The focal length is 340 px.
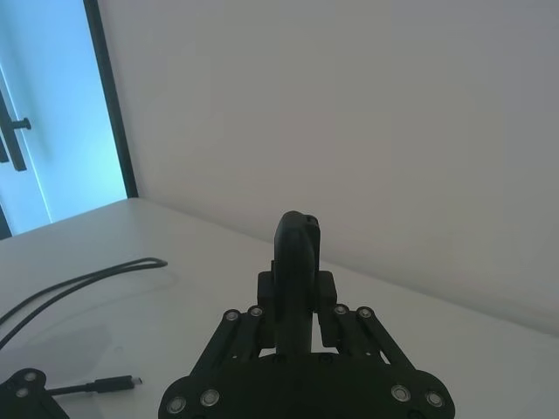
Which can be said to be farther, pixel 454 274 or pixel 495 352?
pixel 454 274

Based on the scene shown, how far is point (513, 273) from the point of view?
13.55 inches

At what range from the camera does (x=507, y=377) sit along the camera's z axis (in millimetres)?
278

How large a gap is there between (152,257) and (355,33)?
377mm

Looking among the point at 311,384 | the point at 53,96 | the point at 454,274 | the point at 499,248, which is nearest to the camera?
the point at 311,384

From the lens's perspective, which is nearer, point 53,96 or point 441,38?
point 441,38

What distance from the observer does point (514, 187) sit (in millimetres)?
319

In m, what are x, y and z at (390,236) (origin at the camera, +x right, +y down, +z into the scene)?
(0.133, 0.032, 0.415)

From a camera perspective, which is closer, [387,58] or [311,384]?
[311,384]

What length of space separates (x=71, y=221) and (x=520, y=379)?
653 millimetres

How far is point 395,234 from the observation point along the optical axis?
41.1 cm

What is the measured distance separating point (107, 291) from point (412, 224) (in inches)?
14.25

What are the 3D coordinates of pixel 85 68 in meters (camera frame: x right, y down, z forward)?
(-0.433, -0.312, 0.750)

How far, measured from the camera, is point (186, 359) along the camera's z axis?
301 mm

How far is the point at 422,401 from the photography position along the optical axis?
0.095m

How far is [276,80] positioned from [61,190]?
0.942 metres

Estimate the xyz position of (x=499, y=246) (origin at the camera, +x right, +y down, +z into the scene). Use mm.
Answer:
(221, 38, 345)

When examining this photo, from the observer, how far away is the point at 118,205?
0.664 m

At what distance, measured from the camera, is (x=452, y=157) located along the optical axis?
1.128ft

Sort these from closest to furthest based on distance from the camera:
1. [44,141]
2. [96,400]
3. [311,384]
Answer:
[311,384], [96,400], [44,141]

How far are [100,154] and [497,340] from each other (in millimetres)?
870

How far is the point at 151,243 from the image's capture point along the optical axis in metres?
0.514

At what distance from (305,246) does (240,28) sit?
39.7 cm
